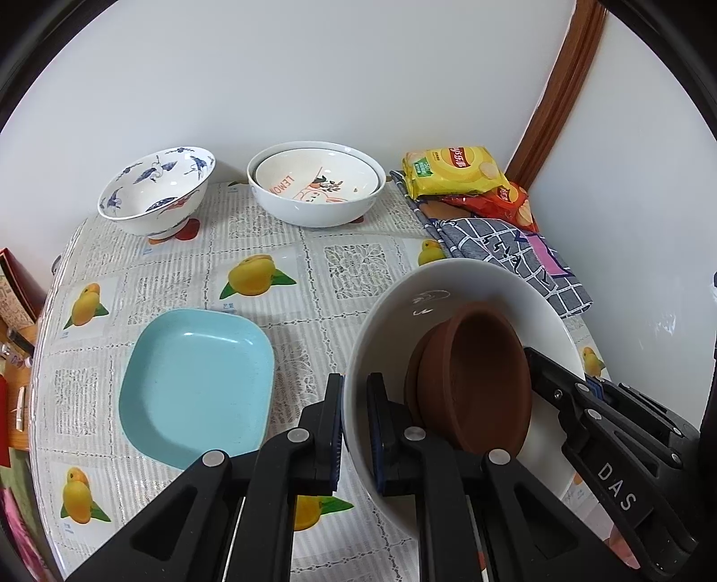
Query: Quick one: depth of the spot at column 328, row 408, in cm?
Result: 8.8
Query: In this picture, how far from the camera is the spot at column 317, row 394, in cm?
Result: 24.8
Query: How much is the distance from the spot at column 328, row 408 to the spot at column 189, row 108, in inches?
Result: 18.2
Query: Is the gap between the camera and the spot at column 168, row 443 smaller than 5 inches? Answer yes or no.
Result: No.
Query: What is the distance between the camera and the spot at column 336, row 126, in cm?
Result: 39.8
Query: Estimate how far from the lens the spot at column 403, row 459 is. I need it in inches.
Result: 2.8
